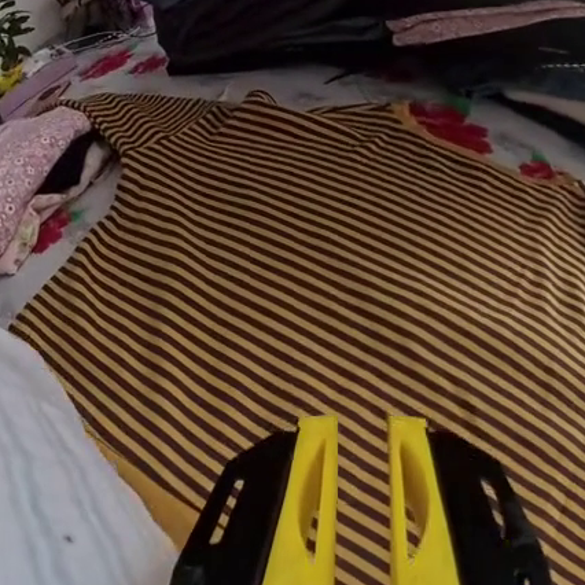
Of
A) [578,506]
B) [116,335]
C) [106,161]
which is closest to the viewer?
[578,506]

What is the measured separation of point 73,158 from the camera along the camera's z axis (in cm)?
49.0

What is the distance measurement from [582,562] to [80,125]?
732 millimetres

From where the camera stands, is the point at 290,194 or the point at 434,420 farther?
the point at 290,194

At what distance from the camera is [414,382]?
0.288m

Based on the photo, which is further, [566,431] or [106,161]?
[106,161]

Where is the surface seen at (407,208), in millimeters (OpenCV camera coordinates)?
(116, -93, 400)

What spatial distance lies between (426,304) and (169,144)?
39.0cm

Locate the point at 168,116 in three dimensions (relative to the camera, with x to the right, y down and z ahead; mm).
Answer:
(-183, -270, 555)

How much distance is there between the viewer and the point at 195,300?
0.353m

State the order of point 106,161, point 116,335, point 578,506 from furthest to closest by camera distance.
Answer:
point 106,161
point 116,335
point 578,506

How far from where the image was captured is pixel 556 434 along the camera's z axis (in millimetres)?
249

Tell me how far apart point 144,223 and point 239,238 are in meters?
0.116

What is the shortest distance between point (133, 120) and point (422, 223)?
17.01 inches

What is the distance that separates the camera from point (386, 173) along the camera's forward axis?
1.428 ft

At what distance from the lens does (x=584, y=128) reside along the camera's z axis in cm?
46.3

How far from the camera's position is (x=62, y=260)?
1.438ft

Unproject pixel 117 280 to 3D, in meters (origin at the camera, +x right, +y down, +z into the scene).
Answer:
(-0.176, -0.020, 0.381)

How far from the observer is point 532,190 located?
0.408 m

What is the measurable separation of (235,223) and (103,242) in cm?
15.0

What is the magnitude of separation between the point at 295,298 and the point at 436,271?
13.2cm

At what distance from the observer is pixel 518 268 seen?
346 mm

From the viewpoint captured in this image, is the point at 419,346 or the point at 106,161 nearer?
the point at 419,346
